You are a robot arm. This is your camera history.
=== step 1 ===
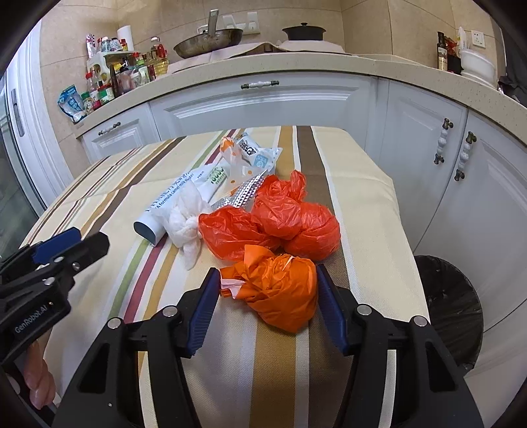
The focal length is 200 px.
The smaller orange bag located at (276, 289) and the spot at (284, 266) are 13 millimetres apart.
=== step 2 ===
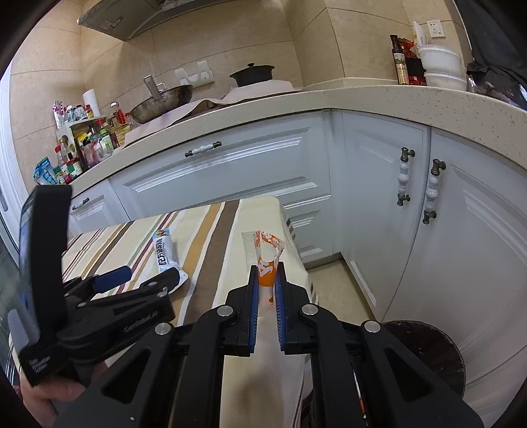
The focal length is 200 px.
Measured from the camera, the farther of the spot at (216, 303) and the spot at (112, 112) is the spot at (112, 112).
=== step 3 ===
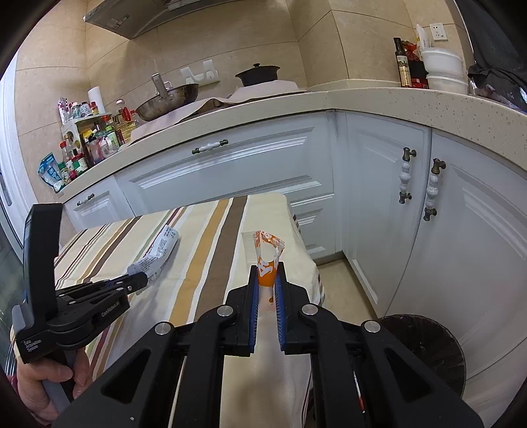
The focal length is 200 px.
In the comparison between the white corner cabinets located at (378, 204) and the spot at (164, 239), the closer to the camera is the spot at (164, 239).
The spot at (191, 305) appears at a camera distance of 194 millimetres.
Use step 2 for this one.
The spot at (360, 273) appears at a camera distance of 685 millimetres.
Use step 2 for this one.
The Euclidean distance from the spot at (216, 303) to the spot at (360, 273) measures 650 millimetres.
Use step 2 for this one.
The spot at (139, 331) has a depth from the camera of 90 millimetres.
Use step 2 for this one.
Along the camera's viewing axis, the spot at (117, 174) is 554 millimetres out.
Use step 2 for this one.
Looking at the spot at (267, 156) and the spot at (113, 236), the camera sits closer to the spot at (113, 236).
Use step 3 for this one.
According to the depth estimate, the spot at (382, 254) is 515 millimetres from the camera.
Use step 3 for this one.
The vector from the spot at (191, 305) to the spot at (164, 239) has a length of 116 millimetres.
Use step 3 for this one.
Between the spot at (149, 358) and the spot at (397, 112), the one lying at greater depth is the spot at (397, 112).
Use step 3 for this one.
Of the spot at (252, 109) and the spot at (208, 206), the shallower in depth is the spot at (208, 206).
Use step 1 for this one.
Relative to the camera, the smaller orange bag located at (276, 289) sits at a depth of 98 millimetres.
